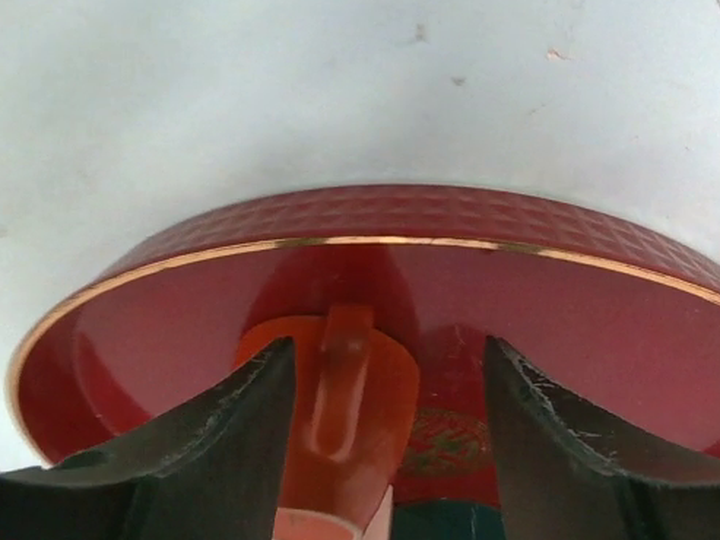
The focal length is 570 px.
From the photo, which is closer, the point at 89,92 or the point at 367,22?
the point at 367,22

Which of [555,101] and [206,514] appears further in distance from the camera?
[555,101]

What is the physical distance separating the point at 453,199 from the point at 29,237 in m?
0.13

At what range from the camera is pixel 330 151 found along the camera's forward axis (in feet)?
0.45

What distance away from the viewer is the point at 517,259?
0.15 metres

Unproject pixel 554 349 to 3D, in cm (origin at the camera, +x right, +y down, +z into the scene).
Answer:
(6.3, 2.6, 18.1)

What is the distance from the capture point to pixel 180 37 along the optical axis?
0.395 ft

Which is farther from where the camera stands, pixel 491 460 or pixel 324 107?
pixel 491 460

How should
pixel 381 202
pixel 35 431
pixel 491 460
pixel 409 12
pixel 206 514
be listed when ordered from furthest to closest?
pixel 491 460
pixel 35 431
pixel 381 202
pixel 409 12
pixel 206 514

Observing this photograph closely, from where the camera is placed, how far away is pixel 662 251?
0.428 feet

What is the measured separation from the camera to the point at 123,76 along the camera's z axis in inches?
5.09

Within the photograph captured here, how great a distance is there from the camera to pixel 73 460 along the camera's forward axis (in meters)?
0.07

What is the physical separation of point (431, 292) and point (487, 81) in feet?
0.22

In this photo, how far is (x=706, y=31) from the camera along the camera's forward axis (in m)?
0.10

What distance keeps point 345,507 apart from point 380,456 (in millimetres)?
19

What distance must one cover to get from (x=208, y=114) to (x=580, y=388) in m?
0.15

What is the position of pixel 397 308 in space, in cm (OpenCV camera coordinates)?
(1.2, 1.2, 17.5)

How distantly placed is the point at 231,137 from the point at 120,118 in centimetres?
2.6

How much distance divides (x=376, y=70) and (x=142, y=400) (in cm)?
18.5

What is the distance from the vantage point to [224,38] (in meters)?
0.12

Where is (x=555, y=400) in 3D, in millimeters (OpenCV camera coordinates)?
(34, 22, 95)

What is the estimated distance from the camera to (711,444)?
8.48 inches

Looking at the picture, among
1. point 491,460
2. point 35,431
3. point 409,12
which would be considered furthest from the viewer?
point 491,460
